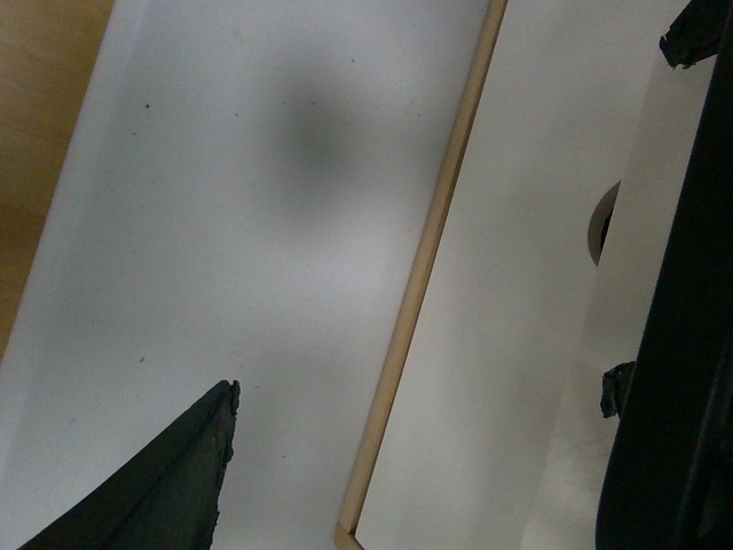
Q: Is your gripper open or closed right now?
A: It looks open, with dark parts set well apart at the lower left and right of the view.
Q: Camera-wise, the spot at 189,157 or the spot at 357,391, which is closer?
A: spot at 189,157
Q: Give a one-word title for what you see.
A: Edge
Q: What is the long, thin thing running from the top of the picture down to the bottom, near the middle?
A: It's a straight, light brown strip that looks like a cardboard or wooden edge between two white surfaces.
